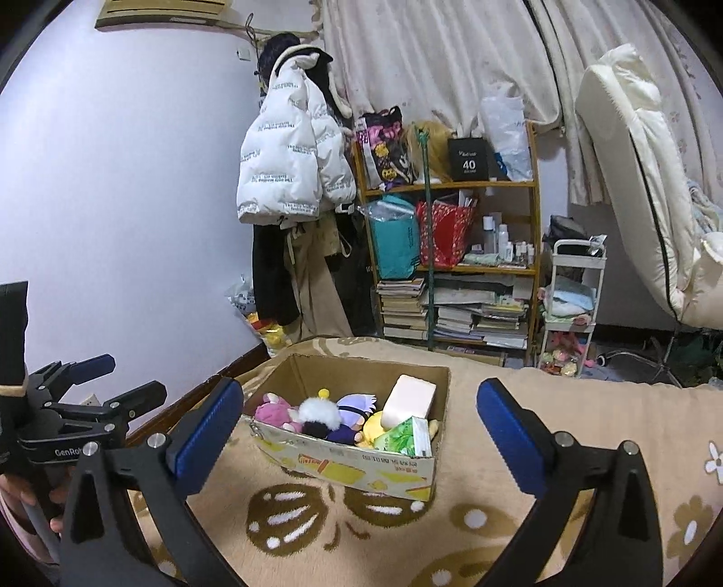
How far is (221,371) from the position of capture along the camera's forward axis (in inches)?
49.47

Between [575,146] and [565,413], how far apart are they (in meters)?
1.030

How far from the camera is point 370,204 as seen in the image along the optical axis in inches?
41.77

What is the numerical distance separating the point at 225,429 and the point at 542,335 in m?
1.226

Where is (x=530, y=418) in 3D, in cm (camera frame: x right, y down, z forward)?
(5.6, 3.9, 7.3)

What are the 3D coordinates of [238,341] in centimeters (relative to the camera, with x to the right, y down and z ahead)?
(-62.5, 21.4, 133.3)

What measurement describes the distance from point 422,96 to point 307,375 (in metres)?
1.214

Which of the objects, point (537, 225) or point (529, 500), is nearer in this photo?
point (529, 500)

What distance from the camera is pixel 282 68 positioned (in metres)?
0.829

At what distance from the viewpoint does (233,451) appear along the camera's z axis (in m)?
0.378

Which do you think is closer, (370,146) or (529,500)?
(529,500)

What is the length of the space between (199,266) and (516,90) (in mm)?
1549

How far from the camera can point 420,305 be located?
1164 mm

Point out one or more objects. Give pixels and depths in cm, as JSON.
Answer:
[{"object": "pink swirl roll cushion", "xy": [409, 398], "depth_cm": 32.1}, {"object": "pink plush", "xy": [276, 413], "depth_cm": 32.4}, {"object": "green tissue pack", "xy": [407, 438], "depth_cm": 26.0}, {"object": "open cardboard box", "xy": [344, 465], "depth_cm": 27.6}, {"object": "white fluffy plush", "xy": [319, 413], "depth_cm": 35.2}]

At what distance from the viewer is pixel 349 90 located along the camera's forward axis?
1064mm

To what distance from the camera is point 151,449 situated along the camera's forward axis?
0.057 metres

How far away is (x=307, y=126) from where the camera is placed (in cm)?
85.4

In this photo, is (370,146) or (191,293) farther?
(191,293)
